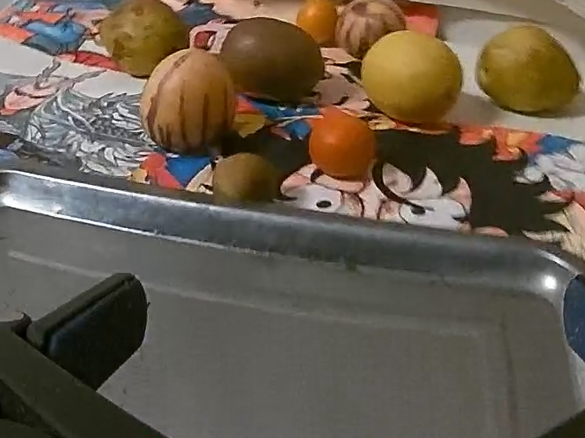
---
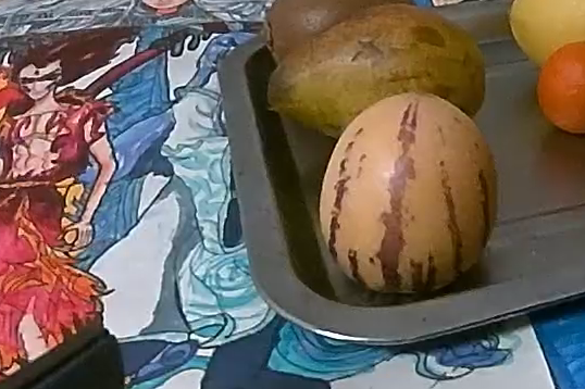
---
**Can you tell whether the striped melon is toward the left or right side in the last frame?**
right

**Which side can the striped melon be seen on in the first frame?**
left

